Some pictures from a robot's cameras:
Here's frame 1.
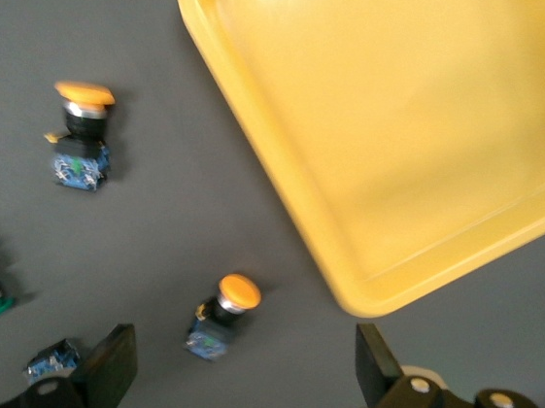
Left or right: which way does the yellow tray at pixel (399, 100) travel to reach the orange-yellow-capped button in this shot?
Left

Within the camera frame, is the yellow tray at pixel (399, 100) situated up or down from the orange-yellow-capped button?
Up

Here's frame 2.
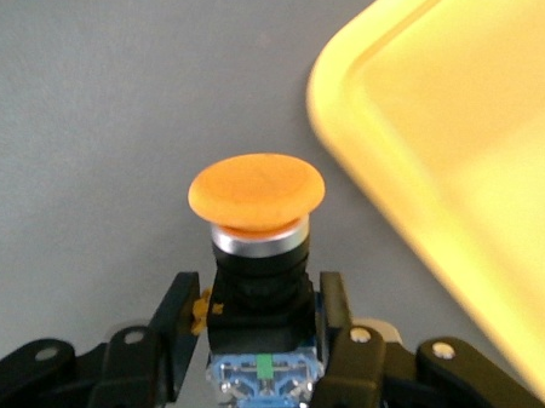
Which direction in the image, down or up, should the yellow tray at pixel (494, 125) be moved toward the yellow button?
Down

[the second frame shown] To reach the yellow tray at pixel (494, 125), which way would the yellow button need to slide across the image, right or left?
Right

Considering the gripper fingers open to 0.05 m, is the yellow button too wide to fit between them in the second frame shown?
No

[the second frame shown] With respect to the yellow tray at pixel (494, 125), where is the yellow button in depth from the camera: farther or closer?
Closer

